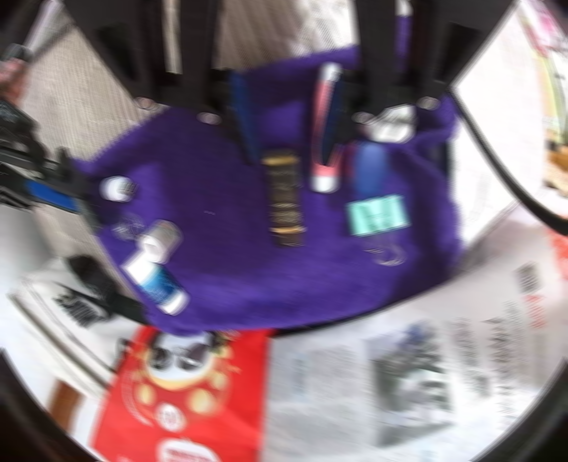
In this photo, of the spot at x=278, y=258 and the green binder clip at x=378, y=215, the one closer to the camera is the green binder clip at x=378, y=215.
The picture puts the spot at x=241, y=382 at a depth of 16.2 centimetres.
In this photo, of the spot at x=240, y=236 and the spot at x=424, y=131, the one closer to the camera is the spot at x=424, y=131.
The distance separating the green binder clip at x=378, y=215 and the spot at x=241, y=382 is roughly 19.7 centimetres.
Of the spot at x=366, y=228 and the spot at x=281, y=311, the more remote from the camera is the spot at x=281, y=311.
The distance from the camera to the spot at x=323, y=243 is 18.8 centimetres.
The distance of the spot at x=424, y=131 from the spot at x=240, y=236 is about 17.1 centimetres.
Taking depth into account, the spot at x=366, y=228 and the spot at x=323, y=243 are 4.3 centimetres apart.
